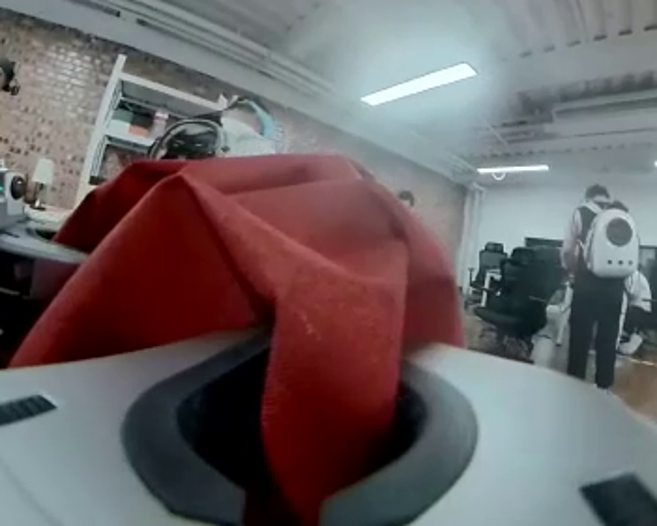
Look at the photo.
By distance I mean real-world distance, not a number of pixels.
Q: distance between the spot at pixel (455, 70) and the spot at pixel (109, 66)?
2.98 m

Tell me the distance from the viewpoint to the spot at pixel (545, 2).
The depth is 1.26 m.

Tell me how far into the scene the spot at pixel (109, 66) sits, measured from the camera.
I'd say 1.63 m.

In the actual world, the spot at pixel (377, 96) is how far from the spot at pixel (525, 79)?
roughly 1.56 m

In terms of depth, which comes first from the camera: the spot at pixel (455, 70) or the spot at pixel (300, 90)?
Looks like the spot at pixel (455, 70).

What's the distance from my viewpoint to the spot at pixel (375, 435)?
Close to 0.09 m.

